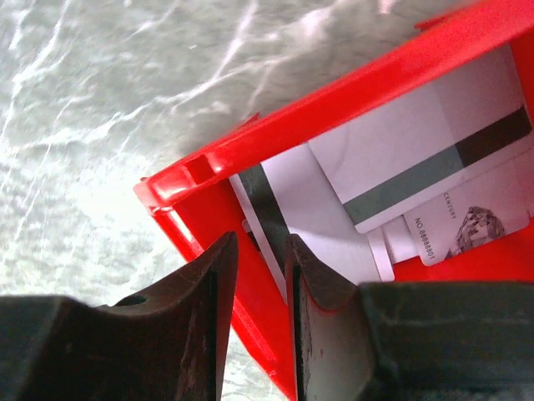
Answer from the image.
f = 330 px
Question: Which is closer to the gripper's jaws: the thin white credit card seen at <485, 209>, or the small red bin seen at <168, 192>?
Answer: The small red bin.

